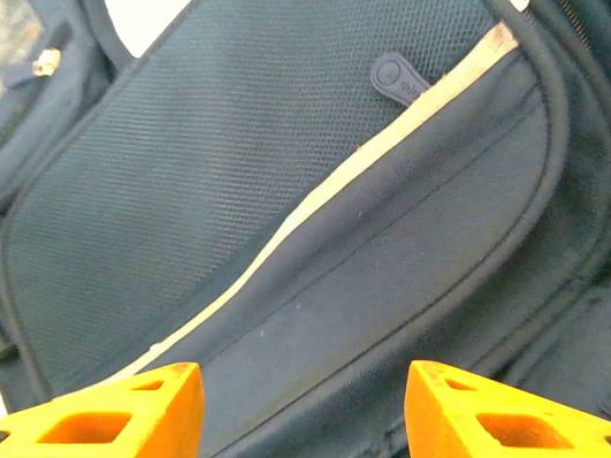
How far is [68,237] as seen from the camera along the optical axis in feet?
0.68

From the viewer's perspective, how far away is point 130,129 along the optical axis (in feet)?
0.63

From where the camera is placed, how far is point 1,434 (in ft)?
0.21

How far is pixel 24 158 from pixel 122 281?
94 millimetres

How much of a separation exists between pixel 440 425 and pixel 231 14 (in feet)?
0.53

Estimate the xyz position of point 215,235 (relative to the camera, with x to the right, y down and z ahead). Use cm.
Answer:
(-3.5, 0.2, 17.4)

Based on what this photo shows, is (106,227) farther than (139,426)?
Yes

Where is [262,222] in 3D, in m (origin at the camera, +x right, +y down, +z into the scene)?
(-0.016, -0.002, 0.167)

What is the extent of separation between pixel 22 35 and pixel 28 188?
0.322ft

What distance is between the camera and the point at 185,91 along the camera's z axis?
18.1cm

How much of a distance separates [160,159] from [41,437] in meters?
0.14

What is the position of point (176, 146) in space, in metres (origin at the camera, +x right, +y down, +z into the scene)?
(-0.052, -0.033, 0.182)

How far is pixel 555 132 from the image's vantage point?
12.7 centimetres

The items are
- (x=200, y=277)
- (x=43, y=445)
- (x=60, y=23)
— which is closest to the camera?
(x=43, y=445)

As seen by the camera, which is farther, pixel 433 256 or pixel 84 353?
pixel 84 353

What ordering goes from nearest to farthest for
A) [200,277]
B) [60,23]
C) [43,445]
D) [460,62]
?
[43,445]
[460,62]
[200,277]
[60,23]

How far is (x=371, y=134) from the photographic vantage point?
0.490ft

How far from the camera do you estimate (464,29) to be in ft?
0.45

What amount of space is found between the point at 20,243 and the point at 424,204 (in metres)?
0.19

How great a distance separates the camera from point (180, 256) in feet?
0.59

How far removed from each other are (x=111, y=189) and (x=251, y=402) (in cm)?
10.9

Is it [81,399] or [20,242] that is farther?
[20,242]

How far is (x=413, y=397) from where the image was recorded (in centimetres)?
9.0
